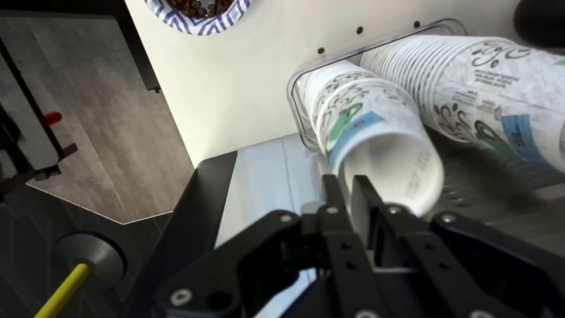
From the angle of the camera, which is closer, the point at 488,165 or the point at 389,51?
the point at 488,165

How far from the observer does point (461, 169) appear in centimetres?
31.1

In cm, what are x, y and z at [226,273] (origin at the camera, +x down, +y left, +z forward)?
(3.2, 1.7, 9.2)

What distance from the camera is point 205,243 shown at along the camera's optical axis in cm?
30.6

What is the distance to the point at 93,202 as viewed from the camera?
158.7 centimetres

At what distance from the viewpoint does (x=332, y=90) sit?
282mm

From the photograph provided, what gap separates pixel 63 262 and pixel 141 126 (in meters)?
0.878

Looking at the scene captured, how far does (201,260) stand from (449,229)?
85 mm

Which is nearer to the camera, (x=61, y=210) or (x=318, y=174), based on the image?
(x=318, y=174)

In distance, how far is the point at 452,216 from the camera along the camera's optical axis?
12.1cm

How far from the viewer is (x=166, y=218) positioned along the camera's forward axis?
5.362 feet

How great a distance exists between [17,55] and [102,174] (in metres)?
0.579

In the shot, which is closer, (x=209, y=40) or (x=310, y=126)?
(x=310, y=126)

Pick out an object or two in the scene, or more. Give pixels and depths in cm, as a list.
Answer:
- cup (384, 113): 21.2 cm

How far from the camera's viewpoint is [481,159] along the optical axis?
31.4 cm

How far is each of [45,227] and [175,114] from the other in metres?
1.588

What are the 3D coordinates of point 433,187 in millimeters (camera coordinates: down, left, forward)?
(17, -93, 204)

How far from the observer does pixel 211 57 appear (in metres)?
0.473
